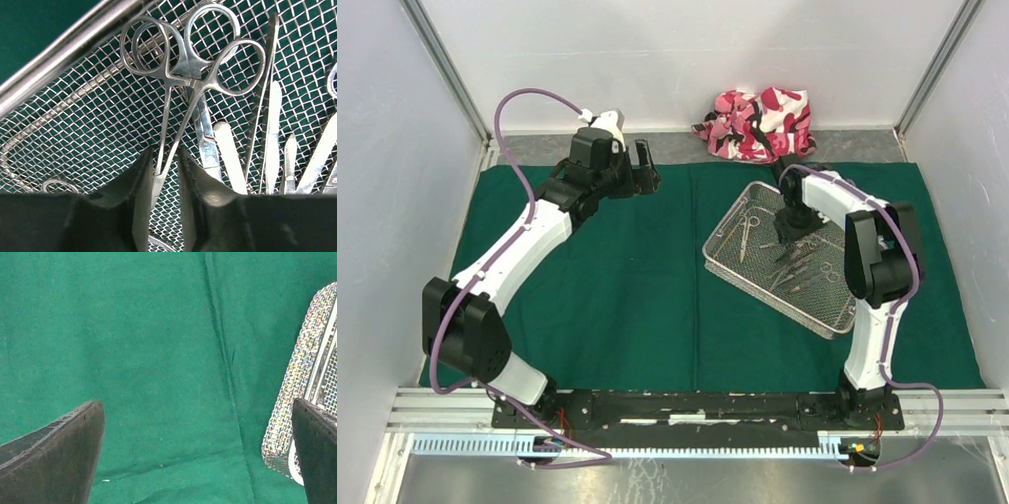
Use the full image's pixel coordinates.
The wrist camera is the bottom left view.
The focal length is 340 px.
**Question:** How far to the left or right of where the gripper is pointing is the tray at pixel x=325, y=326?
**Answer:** Close to 5.3 in to the right.

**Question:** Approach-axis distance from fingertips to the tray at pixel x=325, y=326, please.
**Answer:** Something like 7.0 in.

